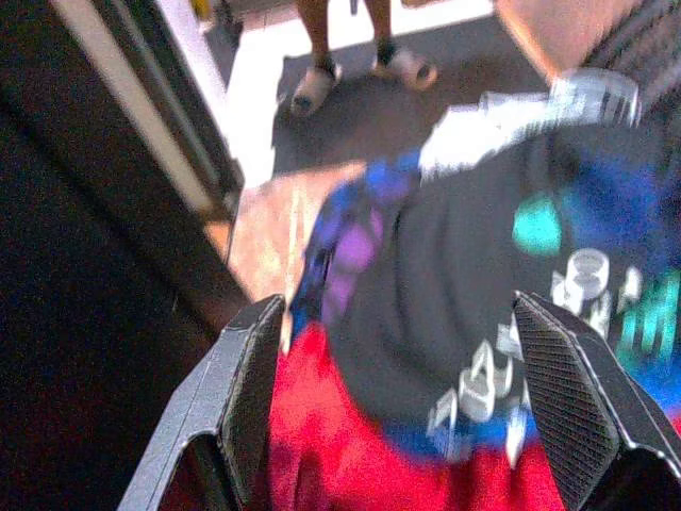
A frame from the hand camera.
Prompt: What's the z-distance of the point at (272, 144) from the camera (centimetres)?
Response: 120.7 centimetres

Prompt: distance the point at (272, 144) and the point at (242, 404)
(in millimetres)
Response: 1191 millimetres

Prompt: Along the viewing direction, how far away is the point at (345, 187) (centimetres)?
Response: 34.1 centimetres

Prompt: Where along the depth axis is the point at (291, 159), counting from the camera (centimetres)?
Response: 115.5 centimetres

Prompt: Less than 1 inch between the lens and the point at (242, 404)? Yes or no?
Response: no

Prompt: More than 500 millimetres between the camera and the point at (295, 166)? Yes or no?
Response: yes

